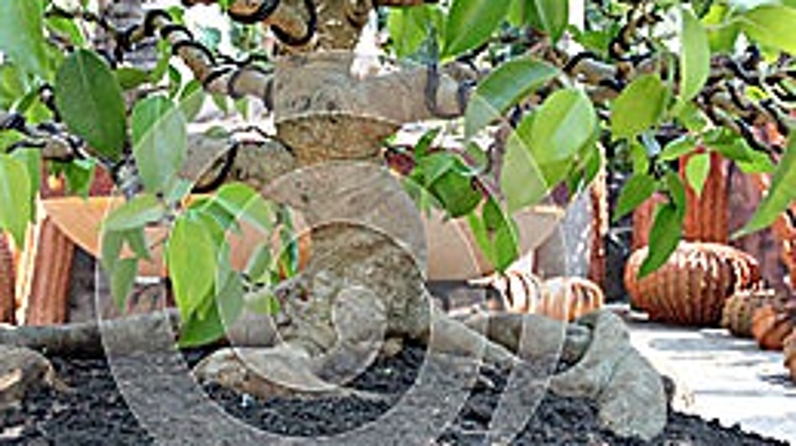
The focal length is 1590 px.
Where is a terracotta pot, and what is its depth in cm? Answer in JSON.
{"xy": [689, 284], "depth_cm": 396.5}
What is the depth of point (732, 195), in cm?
456.4
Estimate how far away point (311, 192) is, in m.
1.08
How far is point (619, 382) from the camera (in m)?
1.09
